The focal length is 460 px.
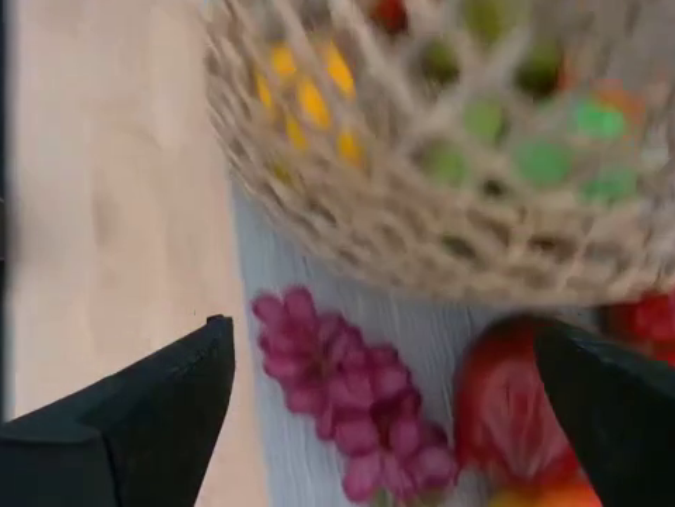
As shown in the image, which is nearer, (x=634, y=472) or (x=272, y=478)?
(x=634, y=472)

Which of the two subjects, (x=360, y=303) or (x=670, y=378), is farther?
(x=360, y=303)

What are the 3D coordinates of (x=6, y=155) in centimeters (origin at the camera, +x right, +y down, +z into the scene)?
(-23.2, -6.8, 32.4)

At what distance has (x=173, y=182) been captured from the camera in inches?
12.55

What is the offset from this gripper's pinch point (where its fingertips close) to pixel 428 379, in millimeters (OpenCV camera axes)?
(42, 59, 171)

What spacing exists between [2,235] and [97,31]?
17.2 cm

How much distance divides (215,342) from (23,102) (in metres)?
0.345

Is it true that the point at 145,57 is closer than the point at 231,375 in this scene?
No

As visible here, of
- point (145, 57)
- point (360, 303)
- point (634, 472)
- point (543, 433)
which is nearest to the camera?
point (634, 472)

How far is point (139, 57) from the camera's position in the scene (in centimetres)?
34.8

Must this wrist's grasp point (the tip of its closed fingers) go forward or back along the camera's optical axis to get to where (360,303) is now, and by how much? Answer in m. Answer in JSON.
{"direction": "forward", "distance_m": 0.185}

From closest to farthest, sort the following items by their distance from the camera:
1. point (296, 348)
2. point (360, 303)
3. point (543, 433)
point (543, 433) < point (296, 348) < point (360, 303)

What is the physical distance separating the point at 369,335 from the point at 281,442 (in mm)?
82

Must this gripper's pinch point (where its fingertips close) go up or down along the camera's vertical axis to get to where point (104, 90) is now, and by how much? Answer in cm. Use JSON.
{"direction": "up", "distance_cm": 13.9}

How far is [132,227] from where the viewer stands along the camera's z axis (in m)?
0.310

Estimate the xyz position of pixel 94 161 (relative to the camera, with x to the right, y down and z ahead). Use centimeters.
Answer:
(-17.0, -6.4, 32.4)

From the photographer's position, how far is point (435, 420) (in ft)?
0.895

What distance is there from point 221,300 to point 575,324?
0.228 m

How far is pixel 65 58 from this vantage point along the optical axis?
0.348 metres

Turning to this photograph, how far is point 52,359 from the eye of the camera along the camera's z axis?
285 mm

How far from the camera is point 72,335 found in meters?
0.289

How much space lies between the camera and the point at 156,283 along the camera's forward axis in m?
0.299

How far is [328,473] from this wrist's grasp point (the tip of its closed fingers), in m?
0.192

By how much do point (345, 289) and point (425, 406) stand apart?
0.087 meters

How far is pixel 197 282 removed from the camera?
11.76 inches

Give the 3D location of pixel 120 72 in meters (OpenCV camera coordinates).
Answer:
(-0.162, -0.135, 0.344)

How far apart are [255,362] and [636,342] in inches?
8.84
